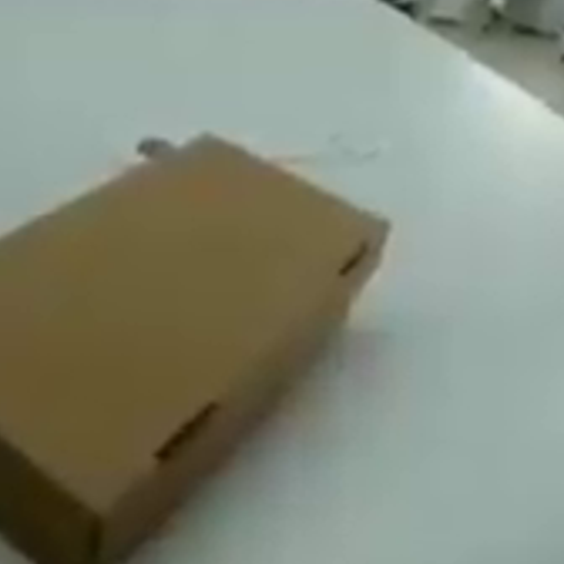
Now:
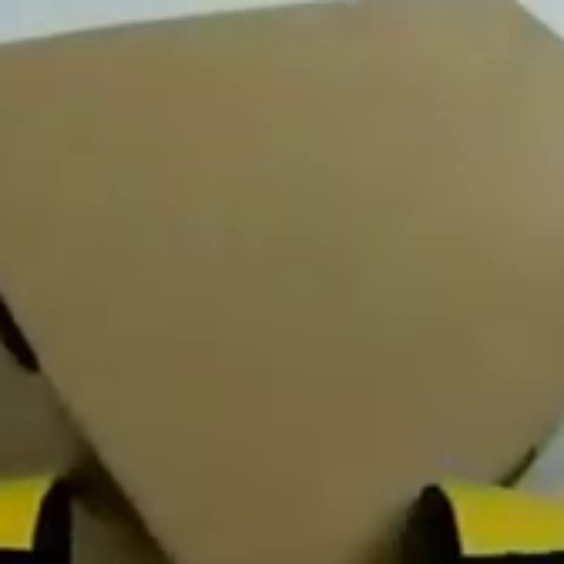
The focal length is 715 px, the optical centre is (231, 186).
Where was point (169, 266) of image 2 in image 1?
[21, 364]
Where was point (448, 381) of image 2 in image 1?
[162, 381]
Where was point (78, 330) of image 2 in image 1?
out of view
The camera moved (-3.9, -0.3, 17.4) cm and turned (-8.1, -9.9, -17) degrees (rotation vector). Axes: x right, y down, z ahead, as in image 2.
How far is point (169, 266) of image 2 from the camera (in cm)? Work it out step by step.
In image 1: (21, 364)
Lens distortion: too large to triangulate
Depth by eye ≈ 13.6 cm
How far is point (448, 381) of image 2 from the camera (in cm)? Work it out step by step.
In image 1: (162, 381)
Lens distortion: too large to triangulate
Depth by eye ≈ 13.9 cm
